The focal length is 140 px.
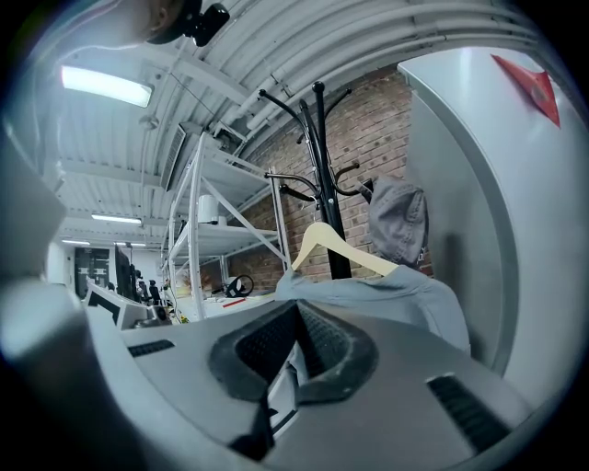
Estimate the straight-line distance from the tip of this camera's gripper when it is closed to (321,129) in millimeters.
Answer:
309

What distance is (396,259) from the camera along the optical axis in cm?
21.1

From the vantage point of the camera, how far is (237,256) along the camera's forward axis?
4.922 feet

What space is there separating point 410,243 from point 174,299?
181.8cm

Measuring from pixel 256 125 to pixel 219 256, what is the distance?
1.514m

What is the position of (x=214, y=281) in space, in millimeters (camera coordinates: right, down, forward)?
(-1135, 688, 1750)

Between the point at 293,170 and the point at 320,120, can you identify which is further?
the point at 293,170

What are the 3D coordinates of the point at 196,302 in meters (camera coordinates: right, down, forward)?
(-0.395, 0.276, 0.455)

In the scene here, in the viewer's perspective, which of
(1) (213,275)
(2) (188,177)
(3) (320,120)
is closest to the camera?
(3) (320,120)

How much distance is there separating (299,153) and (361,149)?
1.665 feet

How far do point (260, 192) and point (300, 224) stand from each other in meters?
0.475

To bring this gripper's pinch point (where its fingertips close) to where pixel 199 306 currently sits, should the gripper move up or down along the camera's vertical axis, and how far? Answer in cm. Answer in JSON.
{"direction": "down", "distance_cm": 24.2}

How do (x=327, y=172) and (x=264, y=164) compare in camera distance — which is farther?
(x=264, y=164)

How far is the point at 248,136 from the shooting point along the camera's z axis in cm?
122.3

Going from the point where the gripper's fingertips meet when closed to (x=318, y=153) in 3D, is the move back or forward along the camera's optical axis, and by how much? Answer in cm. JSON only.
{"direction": "forward", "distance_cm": 24.9}

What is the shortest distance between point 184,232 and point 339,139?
112.4 cm

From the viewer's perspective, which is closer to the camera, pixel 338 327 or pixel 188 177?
pixel 338 327

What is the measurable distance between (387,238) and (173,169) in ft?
8.025

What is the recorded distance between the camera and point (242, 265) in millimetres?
1439

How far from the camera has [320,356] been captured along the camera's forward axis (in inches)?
2.84

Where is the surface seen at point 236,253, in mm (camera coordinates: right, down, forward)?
(-622, 215, 1411)

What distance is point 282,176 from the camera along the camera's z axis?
1.436ft

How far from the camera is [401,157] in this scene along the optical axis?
613mm

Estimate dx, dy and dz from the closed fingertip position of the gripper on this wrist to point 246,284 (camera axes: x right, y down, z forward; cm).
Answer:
(-48.4, 46.2, 119.6)

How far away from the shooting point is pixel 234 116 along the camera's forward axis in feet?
3.281

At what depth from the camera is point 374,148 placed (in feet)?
2.323

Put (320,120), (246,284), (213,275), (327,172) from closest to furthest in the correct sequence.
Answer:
(320,120) → (327,172) → (246,284) → (213,275)
